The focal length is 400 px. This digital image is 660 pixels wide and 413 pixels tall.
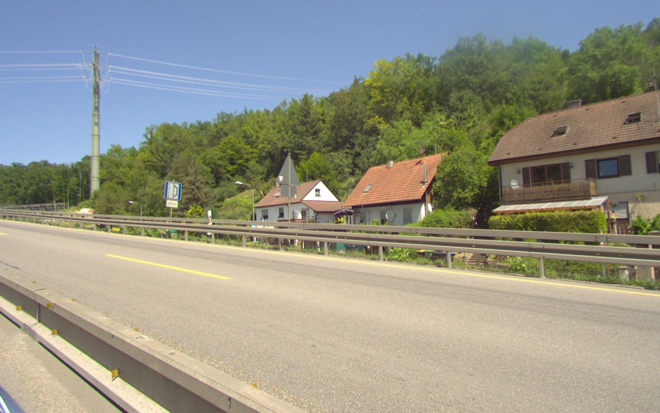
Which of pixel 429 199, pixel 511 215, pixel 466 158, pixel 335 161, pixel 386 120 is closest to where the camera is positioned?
pixel 511 215

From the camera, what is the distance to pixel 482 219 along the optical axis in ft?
115

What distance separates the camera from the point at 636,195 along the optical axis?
79.5 ft

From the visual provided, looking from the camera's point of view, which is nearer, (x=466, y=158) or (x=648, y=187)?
(x=648, y=187)

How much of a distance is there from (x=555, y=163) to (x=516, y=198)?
335cm

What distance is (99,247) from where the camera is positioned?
553 inches

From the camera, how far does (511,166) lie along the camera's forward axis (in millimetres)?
29270

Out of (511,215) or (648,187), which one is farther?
(511,215)

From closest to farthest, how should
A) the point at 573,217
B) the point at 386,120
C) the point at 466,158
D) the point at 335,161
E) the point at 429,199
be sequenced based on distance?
1. the point at 573,217
2. the point at 466,158
3. the point at 429,199
4. the point at 335,161
5. the point at 386,120

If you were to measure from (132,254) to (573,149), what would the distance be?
85.9ft

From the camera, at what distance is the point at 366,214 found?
4176 cm

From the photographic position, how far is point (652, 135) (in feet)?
76.8

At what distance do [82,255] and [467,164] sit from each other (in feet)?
95.2

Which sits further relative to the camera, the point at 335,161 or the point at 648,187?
the point at 335,161

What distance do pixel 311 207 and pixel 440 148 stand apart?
16.7 meters

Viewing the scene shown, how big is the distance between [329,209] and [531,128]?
2609cm

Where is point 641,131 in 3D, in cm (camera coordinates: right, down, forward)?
(1837, -431, 2429)

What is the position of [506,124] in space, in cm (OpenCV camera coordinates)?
(2095, -944, 4831)

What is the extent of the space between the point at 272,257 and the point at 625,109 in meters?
27.3

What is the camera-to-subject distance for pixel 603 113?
91.6 ft

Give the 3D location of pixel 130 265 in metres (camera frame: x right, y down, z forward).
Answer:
(-4.92, 1.41, 9.77)

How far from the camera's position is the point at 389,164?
43.4 meters

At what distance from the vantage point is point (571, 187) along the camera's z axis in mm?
25265
